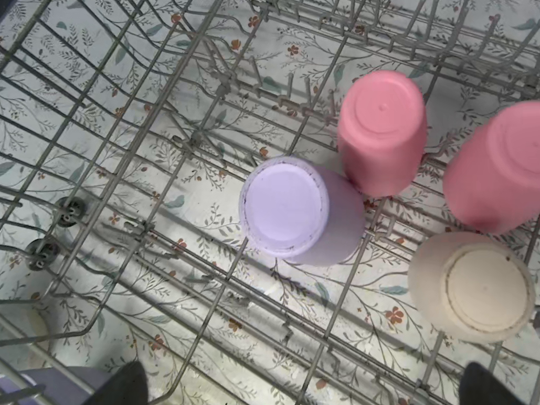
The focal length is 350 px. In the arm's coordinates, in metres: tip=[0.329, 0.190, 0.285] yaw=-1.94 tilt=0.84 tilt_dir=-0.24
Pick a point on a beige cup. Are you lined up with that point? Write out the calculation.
Beige cup: pixel (470, 280)
Spot straight below the gripper: (341, 338)
Error right in the image ≈ 0.085 m
Error up in the image ≈ 0.035 m
Image right, in the arm's axes = (cos(yaw), sin(yaw)) = (cos(-1.94), sin(-1.94)) = (-0.361, -0.933)
Image up, in the arm's axes = (-sin(yaw), cos(yaw)) = (0.933, -0.361)
Move = error right × image right + error up × image up = 0.085 × (-0.361, -0.933) + 0.035 × (0.933, -0.361) = (0.002, -0.092) m
Target = tip + move = (0.329, 0.190) + (0.002, -0.092) = (0.331, 0.098) m
Distance to move = √(0.002² + (-0.092)²) = 0.092 m
Lined up (within 0.02 m)? 0.092 ≥ 0.02, so no
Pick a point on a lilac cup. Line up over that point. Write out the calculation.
Lilac cup: pixel (302, 206)
Spot straight below the gripper: (341, 338)
Error right in the image ≈ -0.014 m
Error up in the image ≈ 0.077 m
Image right, in the arm's axes = (cos(yaw), sin(yaw)) = (cos(-1.94), sin(-1.94)) = (-0.361, -0.933)
Image up, in the arm's axes = (-sin(yaw), cos(yaw)) = (0.933, -0.361)
Move = error right × image right + error up × image up = -0.014 × (-0.361, -0.933) + 0.077 × (0.933, -0.361) = (0.077, -0.015) m
Target = tip + move = (0.329, 0.190) + (0.077, -0.015) = (0.406, 0.175) m
Distance to move = √(0.077² + (-0.015)²) = 0.078 m
Lined up before moving (within 0.02 m)? 0.078 ≥ 0.02, so no
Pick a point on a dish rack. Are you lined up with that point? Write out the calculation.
Dish rack: pixel (103, 247)
Spot straight below the gripper: (341, 338)
Error right in the image ≈ -0.276 m
Error up in the image ≈ 0.095 m
Image right, in the arm's axes = (cos(yaw), sin(yaw)) = (cos(-1.94), sin(-1.94)) = (-0.361, -0.933)
Image up, in the arm's axes = (-sin(yaw), cos(yaw)) = (0.933, -0.361)
Move = error right × image right + error up × image up = -0.276 × (-0.361, -0.933) + 0.095 × (0.933, -0.361) = (0.188, 0.223) m
Target = tip + move = (0.329, 0.190) + (0.188, 0.223) = (0.517, 0.413) m
Distance to move = √(0.188² + 0.223²) = 0.292 m
Lined up (within 0.02 m)? 0.292 ≥ 0.02, so no
